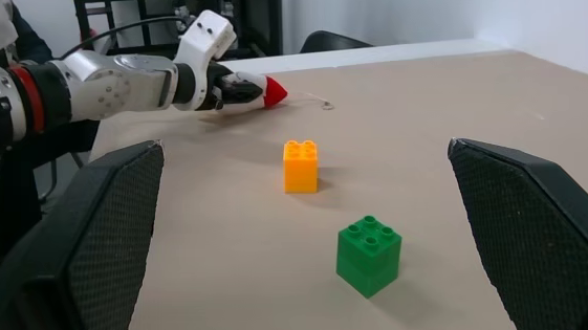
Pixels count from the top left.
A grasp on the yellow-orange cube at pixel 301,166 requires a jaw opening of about 3 centimeters.
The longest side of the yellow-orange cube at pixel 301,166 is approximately 4 centimeters.
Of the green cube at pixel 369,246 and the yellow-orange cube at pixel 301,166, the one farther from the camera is the yellow-orange cube.
